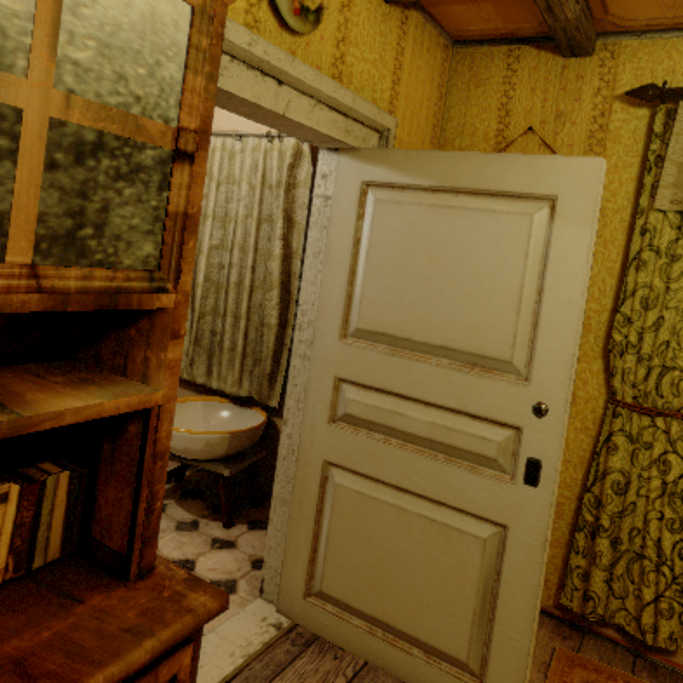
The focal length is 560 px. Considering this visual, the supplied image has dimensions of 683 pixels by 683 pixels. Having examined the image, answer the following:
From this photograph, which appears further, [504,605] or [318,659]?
[318,659]

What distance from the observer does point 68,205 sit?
3.13 feet

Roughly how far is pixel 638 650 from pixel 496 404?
157 cm

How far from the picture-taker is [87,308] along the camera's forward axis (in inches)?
40.4

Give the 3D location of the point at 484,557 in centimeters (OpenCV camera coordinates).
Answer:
(54, 78, 214)

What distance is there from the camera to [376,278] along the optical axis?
2301 mm

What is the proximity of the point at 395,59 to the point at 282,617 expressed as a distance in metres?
2.58

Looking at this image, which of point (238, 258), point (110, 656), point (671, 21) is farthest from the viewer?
point (238, 258)

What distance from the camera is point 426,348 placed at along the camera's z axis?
7.25 feet

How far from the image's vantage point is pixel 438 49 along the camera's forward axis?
9.10ft

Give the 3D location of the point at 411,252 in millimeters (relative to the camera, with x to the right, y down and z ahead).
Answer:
(289, -368, 2202)

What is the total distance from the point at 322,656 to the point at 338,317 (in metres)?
1.40

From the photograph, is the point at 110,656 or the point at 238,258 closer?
the point at 110,656

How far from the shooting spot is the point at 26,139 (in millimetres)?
872

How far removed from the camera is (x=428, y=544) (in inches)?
89.1

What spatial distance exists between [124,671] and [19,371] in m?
0.60

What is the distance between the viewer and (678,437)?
2.38 metres

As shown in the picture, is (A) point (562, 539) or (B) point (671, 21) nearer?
(B) point (671, 21)

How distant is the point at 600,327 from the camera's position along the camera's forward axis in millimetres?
2606

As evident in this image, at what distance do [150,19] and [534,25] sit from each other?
7.38ft

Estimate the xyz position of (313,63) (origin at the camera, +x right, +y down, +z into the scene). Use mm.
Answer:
(-102, -1061, 2013)

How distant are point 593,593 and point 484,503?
3.24 feet

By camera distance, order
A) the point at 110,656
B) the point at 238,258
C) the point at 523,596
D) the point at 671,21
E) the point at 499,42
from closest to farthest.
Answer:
1. the point at 110,656
2. the point at 523,596
3. the point at 671,21
4. the point at 499,42
5. the point at 238,258
